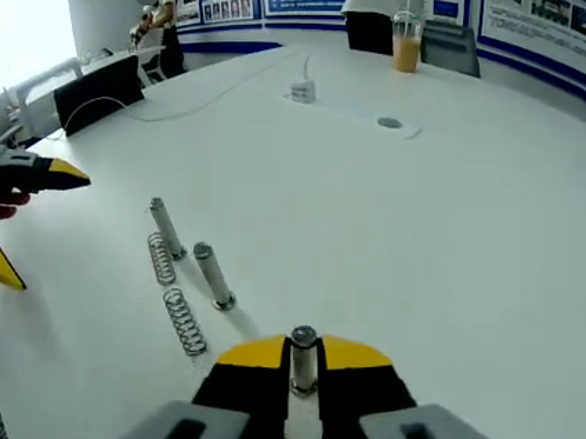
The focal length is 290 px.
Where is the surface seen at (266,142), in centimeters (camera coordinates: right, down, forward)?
(-3.7, -10.2, 38.0)

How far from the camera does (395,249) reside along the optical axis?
0.759 ft

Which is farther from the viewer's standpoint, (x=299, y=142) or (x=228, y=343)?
(x=299, y=142)

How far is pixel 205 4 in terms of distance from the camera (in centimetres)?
278.9

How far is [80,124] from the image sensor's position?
0.528 metres

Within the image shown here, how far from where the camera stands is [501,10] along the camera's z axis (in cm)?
110.0

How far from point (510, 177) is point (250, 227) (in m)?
0.329

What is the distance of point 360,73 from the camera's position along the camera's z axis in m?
0.657

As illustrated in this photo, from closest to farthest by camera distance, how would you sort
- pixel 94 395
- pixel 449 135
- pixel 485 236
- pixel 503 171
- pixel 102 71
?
pixel 94 395, pixel 485 236, pixel 503 171, pixel 449 135, pixel 102 71

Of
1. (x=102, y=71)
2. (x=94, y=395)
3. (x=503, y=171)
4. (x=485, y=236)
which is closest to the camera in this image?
(x=94, y=395)

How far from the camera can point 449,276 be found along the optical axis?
20.5 cm

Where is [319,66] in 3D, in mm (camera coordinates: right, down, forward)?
(71, -415, 715)

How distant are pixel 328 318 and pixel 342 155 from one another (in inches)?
8.58

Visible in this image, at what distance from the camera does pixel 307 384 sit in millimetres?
144

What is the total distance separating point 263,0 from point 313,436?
3.120 meters

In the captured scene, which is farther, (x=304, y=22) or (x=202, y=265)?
(x=304, y=22)

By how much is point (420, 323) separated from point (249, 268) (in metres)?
0.135

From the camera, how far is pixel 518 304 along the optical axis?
0.174 m

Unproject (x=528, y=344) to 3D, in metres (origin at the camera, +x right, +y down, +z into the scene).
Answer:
(0.171, 0.097, 0.147)

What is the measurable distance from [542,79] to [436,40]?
773 mm

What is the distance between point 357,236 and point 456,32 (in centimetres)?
180.4

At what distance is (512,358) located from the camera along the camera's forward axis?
0.143 meters

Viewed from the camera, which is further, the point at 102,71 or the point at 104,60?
the point at 104,60
